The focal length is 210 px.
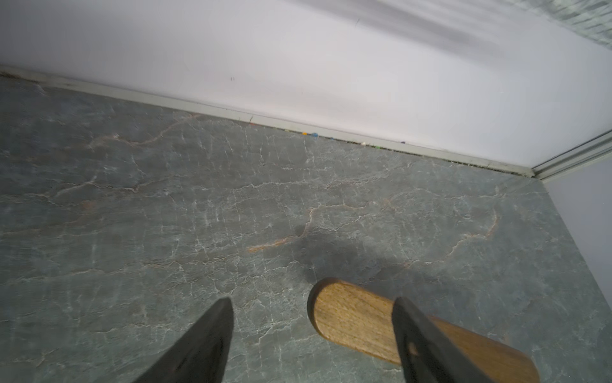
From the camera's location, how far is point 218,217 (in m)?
0.281

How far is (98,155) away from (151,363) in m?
0.238

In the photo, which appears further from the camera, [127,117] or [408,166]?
[408,166]

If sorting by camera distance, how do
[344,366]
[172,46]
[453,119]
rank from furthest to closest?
[453,119], [172,46], [344,366]

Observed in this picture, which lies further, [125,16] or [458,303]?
[458,303]

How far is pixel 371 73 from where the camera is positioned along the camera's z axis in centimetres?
33.5

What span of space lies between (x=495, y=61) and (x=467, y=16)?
0.322 ft

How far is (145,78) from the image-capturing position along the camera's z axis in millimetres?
326

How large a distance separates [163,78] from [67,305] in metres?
0.290

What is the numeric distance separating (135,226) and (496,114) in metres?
0.615

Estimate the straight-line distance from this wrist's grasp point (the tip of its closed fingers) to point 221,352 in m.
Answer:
0.037

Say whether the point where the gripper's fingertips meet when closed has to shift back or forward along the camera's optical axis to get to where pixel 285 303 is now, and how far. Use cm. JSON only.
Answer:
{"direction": "forward", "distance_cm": 16.6}

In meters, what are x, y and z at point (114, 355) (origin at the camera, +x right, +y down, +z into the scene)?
(-0.184, 0.147, 0.202)

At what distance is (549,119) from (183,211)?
2.257ft

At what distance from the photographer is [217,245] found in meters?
0.267

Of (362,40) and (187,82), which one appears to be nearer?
(362,40)

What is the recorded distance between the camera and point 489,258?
15.08 inches

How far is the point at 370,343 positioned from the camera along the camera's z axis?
0.196 meters

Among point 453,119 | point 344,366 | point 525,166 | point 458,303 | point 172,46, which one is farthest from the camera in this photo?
point 525,166

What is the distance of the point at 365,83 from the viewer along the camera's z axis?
34.8 centimetres

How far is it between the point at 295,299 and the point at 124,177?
25.8 cm

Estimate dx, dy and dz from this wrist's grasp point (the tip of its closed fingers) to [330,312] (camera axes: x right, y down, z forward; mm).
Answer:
(20, 54, 99)

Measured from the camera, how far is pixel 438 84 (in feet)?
1.164

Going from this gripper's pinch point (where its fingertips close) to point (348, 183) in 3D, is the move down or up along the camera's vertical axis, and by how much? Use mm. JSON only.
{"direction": "up", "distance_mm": 60}

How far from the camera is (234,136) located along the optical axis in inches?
13.41

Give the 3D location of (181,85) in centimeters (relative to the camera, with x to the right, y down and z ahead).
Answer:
(-20.1, -15.3, 33.9)

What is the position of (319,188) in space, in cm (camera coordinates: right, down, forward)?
(1.8, -0.1, 34.4)
